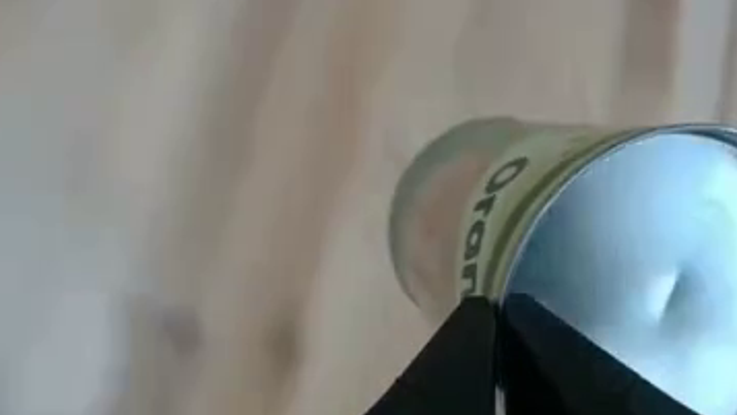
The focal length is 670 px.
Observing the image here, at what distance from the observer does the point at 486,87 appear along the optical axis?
0.352 m

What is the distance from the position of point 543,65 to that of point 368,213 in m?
0.130

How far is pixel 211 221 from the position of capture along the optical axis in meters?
0.315

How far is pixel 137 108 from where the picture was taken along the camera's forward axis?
1.044 feet

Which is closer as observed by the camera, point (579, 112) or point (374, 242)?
point (374, 242)

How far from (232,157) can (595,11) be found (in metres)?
0.220

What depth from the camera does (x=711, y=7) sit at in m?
0.389

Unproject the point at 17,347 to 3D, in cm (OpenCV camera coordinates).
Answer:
(-14.4, 5.8, 29.1)

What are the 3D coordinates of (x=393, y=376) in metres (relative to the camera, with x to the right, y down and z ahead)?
(0.012, 0.080, 0.316)

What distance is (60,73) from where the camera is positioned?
31.5 cm

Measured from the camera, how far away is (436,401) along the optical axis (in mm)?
68

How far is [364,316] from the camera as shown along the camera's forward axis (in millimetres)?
319

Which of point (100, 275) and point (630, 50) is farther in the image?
point (630, 50)

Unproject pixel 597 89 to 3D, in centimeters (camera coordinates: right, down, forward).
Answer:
(12.9, -6.6, 36.4)

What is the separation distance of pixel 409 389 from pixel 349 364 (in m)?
0.248

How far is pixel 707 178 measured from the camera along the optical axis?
0.400ft

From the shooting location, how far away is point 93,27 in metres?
0.322

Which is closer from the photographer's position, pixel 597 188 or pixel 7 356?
pixel 597 188

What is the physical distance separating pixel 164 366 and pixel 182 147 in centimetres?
9.9

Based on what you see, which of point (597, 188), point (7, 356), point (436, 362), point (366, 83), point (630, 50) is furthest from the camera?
point (630, 50)

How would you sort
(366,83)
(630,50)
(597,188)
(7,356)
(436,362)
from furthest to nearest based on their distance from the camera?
(630,50), (366,83), (7,356), (597,188), (436,362)

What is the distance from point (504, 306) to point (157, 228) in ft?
0.786
